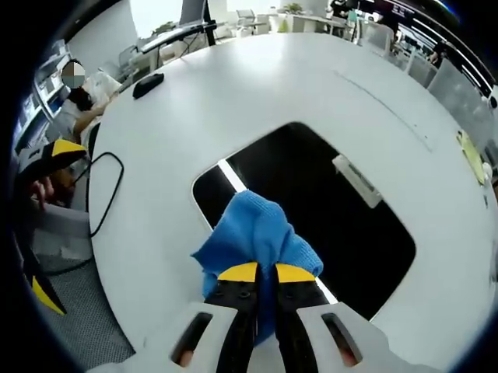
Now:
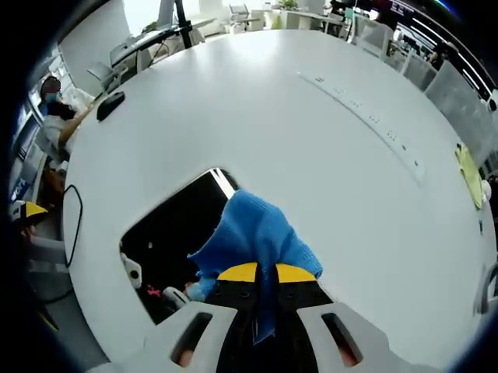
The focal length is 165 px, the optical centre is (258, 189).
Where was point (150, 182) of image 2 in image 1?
[218, 136]
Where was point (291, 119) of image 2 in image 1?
[329, 97]
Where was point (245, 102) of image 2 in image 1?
[290, 84]
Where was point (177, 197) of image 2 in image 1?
[256, 143]
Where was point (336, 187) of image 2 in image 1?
[373, 142]
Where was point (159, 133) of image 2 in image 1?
[215, 102]
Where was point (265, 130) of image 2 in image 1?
[314, 103]
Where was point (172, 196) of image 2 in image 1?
[249, 143]
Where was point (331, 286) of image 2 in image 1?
[389, 208]
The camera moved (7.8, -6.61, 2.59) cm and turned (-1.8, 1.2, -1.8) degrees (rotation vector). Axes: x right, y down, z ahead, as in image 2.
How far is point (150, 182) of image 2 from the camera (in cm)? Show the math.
In image 1: (218, 136)
Lens distortion: too large to triangulate
Estimated depth ~ 16.7 cm
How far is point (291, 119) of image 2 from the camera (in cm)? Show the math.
In image 1: (329, 97)
Lens distortion: too large to triangulate
Estimated depth ~ 20.2 cm
